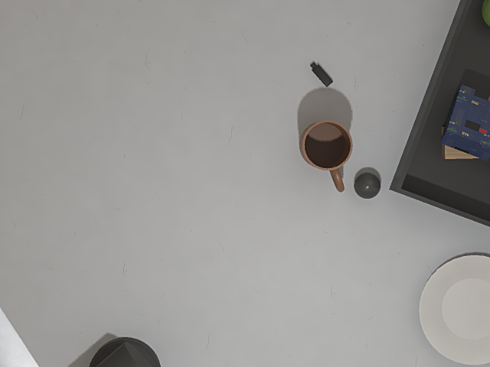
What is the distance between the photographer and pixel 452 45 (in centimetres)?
187.1

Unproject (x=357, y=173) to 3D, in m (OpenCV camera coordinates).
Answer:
(0.168, -0.014, 1.953)

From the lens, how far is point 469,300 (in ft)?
6.414

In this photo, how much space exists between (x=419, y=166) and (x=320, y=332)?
290 mm

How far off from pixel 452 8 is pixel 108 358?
2.369 ft

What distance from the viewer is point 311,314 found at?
1960 mm

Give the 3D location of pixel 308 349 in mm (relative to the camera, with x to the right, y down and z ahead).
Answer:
(96, 250, 1962)

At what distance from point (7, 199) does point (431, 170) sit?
0.635 metres

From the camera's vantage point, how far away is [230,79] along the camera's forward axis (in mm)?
1948

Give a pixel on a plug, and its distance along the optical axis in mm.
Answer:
(321, 74), 1939 mm

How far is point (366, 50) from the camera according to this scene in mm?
1946

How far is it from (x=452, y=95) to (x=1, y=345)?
85.6 centimetres

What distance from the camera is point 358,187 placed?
191.9cm

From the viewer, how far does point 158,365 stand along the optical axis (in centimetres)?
193.1

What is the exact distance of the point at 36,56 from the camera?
1.947 m
